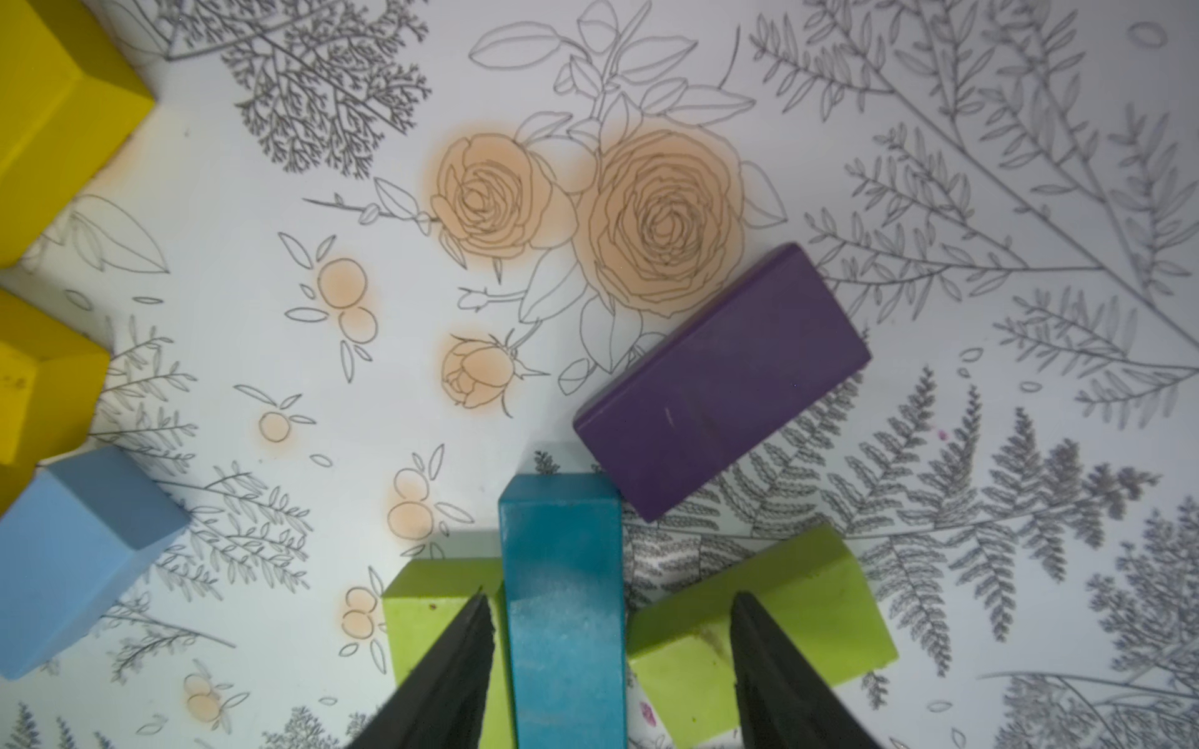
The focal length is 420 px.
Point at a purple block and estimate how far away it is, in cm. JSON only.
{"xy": [768, 347], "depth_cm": 9.0}
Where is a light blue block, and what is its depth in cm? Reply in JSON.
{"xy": [118, 528], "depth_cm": 10.5}
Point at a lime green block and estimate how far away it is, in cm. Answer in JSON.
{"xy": [805, 578], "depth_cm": 10.0}
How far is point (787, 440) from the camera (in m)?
0.108
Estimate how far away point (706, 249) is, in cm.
10.1
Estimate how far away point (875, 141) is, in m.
0.094
